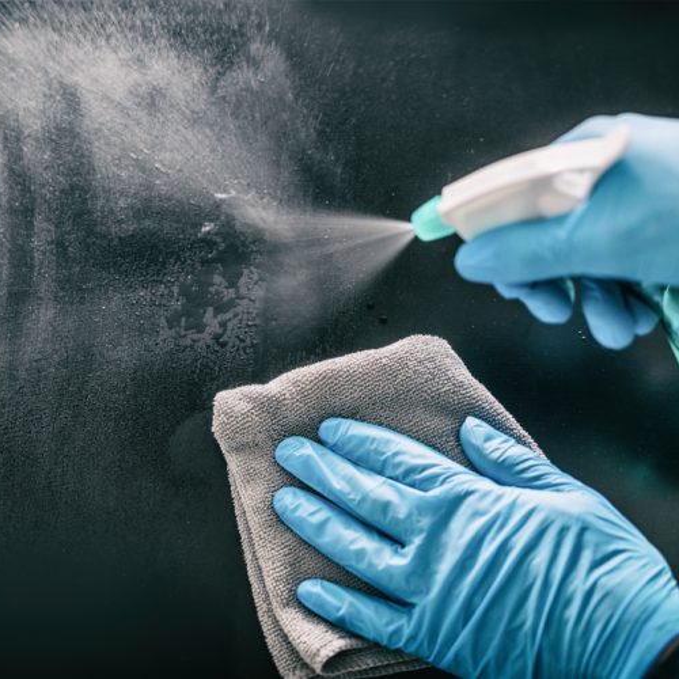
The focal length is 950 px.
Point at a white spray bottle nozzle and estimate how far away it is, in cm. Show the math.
Pixel: (520, 188)
Edges: (414, 228), (626, 147)
Size in pixels = √((626 - 414)² + (228 - 147)²) = 227 px
Actual size ≈ 10.0 cm
Distance from the camera = focal length × actual size / size in pixels = 950 × 10.0 / 227 = 41.9 cm
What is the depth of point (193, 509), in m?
0.515
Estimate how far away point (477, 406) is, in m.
0.514
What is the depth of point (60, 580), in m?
0.510
